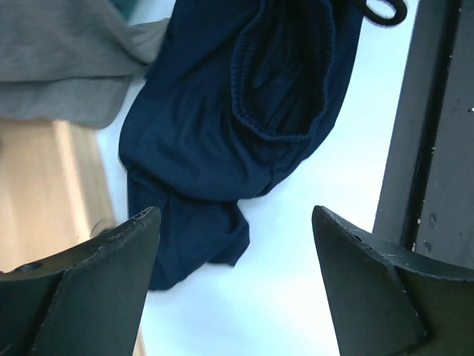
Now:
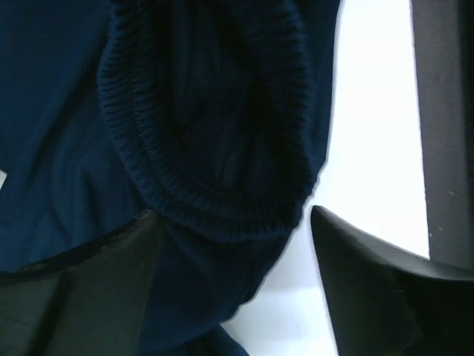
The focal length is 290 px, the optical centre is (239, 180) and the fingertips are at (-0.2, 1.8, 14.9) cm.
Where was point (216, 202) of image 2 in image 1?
[265, 130]
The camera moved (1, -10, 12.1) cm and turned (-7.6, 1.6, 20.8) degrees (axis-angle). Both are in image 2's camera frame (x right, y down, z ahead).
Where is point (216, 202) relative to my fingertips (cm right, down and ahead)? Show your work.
In image 1: (265, 130)
Lens distortion: small
Corrected for the turn = (265, 130) rotated by (7.6, -1.6, -20.8) degrees = (231, 85)
Shift in y = 85 - 202 = -117 px
Pixels from centre = 85 - 180 = -95 px
Depth = (focal length * move down - pixels from centre * move ahead) / shift = (290 * (-10) - (-95) * 12.1) / (-117) = (-2900 - (-1149.5)) / (-117) = -1750.5 / (-117) = 15.0 cm
Right of the camera = (x - centre x) * depth / focal length = (216 - 239) * 15.0 / 290 = -1.2 cm
Down from the camera = (y - centre y) * depth / focal length = (202 - 180) * 15.0 / 290 = 1.1 cm
Offset = (right, down, depth) - fingertips = (-1.2, 1.1, 15.0) - (-0.2, 1.8, 14.9) = (-1.0, -0.7, 0.1) cm
Would the fingertips close on that exact spot? maybe
